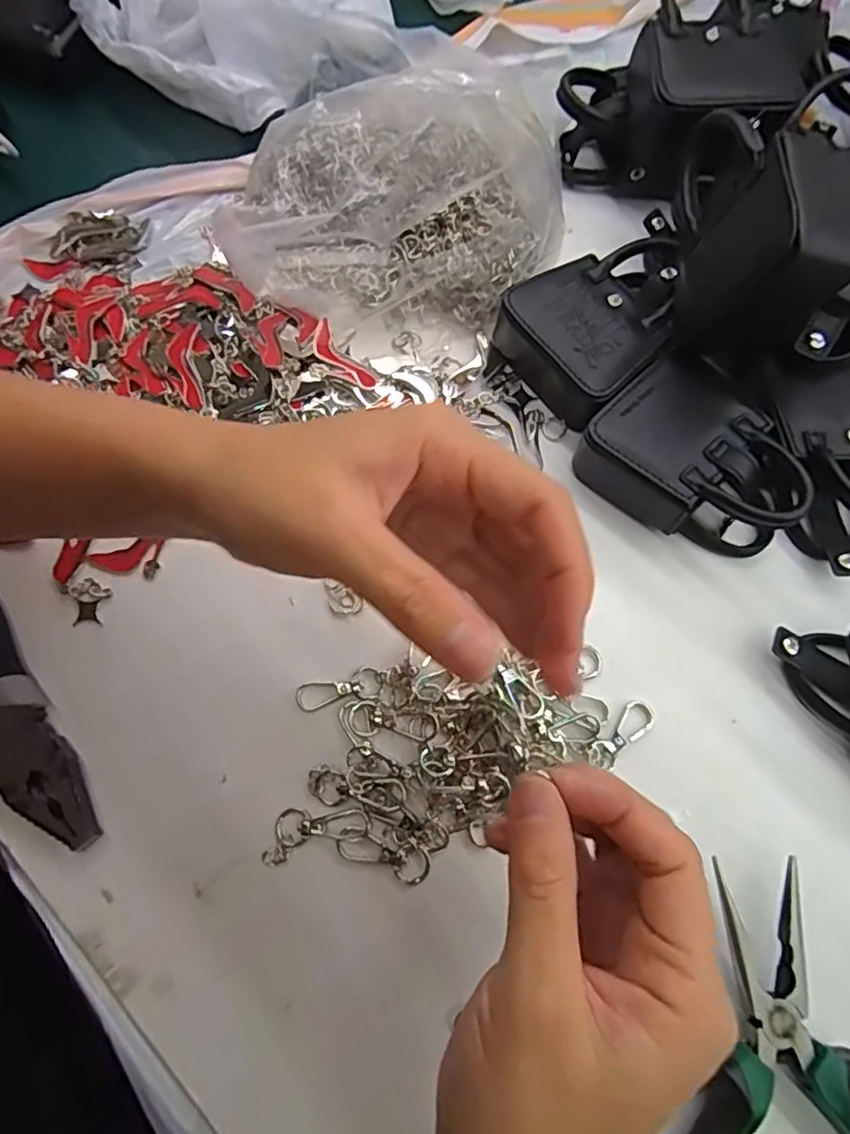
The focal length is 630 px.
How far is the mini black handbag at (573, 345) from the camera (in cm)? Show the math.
Edge pixels: (527, 385), (672, 240)
True span ~ 10.9 cm
Apparent span = sqrt((672 - 527)**2 + (385 - 240)**2) = 205 px
Depth = focal length * true span / apparent span = 630 * 10.9 / 205 = 33.5 cm
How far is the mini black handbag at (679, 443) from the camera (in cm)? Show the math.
Edge pixels: (612, 399), (769, 544)
True span ~ 10.3 cm
Apparent span = sqrt((769 - 612)**2 + (544 - 399)**2) = 214 px
Depth = focal length * true span / apparent span = 630 * 10.3 / 214 = 30.3 cm
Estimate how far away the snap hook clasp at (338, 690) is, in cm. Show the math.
Edge pixels: (295, 701), (381, 681)
True span ~ 4.0 cm
Apparent span = sqrt((381 - 295)**2 + (701 - 681)**2) = 88 px
Depth = focal length * true span / apparent span = 630 * 4.0 / 88 = 28.6 cm
